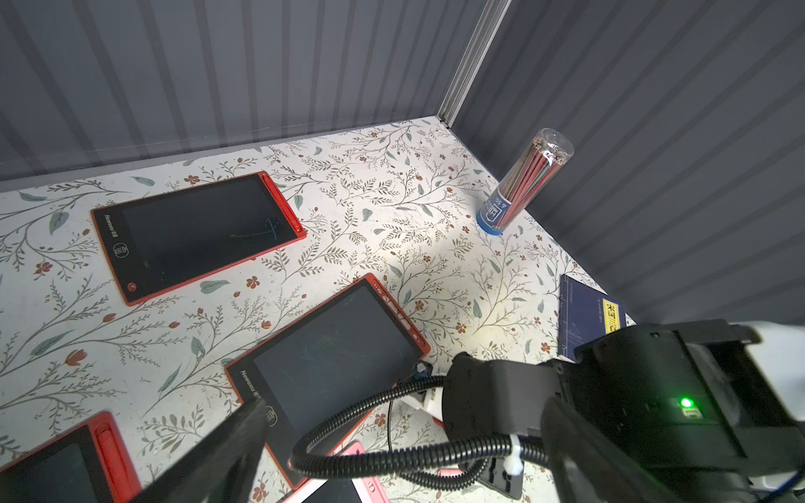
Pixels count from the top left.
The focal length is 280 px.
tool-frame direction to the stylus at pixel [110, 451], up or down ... down
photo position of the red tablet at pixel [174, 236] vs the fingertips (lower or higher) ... higher
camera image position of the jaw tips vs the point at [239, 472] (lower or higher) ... higher
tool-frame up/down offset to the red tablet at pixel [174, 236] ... 6.7 centimeters down
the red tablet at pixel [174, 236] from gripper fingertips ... 42.1 centimeters
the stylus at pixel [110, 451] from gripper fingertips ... 33.4 centimeters
